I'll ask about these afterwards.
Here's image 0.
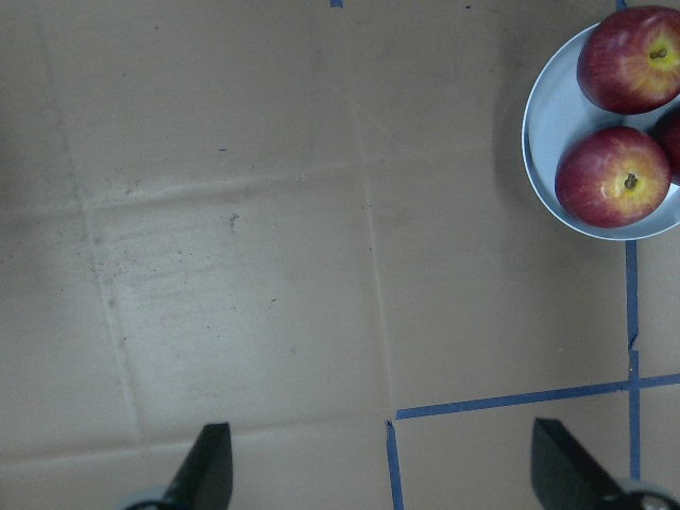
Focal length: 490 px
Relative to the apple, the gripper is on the left.
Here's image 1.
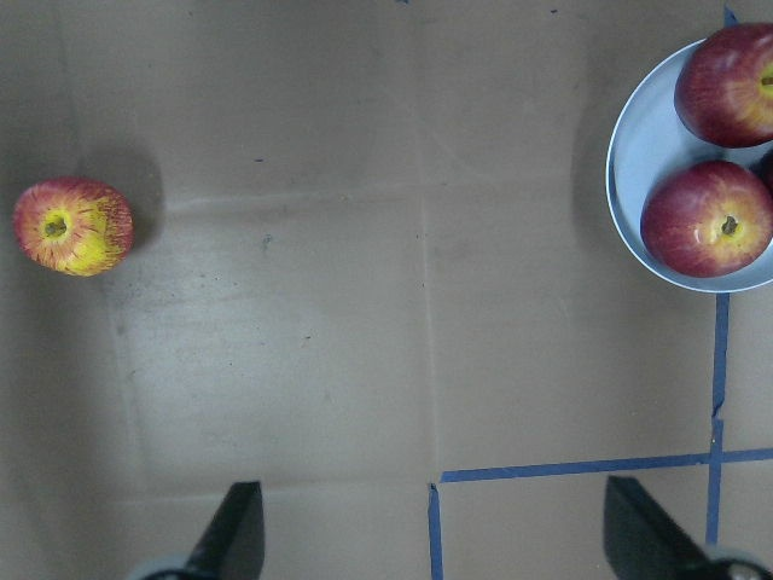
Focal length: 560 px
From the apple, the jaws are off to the right as seen in the photo.
